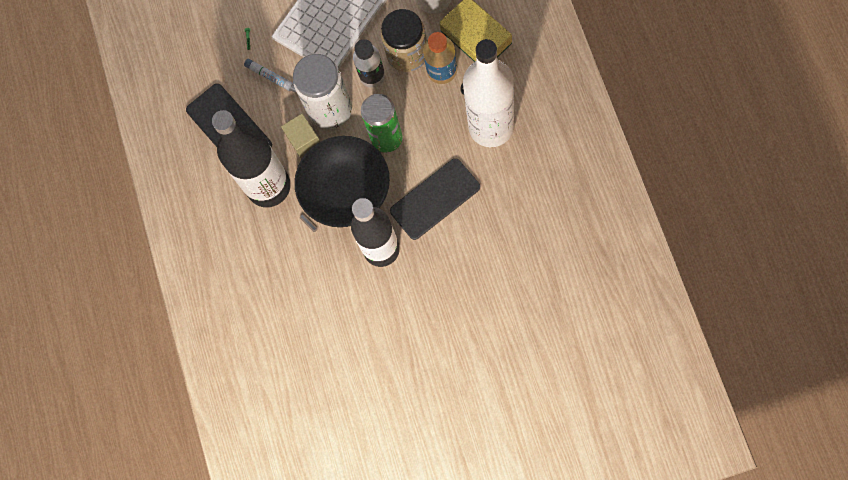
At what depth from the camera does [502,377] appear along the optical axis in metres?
1.758

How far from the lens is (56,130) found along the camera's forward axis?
101.95 inches

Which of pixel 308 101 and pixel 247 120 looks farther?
pixel 247 120

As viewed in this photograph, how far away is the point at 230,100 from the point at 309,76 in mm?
216

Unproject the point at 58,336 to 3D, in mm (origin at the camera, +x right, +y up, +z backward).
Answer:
(-799, -211, -2461)

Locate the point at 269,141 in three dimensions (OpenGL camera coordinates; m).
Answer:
(-0.258, 0.165, -1.884)

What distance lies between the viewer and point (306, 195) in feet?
6.035

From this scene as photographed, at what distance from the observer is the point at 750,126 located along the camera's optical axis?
2.458m

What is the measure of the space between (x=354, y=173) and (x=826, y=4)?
1.278m

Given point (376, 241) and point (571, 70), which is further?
point (571, 70)

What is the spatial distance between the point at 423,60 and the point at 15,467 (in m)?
1.274

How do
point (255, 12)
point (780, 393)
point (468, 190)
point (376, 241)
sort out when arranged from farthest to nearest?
point (780, 393) > point (255, 12) > point (468, 190) > point (376, 241)

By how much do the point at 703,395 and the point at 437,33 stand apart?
702 mm

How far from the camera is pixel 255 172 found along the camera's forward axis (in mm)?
1701

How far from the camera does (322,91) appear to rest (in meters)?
1.746

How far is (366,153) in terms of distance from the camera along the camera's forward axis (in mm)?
1849

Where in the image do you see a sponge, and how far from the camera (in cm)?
(473,28), 187.9 cm

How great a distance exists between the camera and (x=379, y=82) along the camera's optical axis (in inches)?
74.57
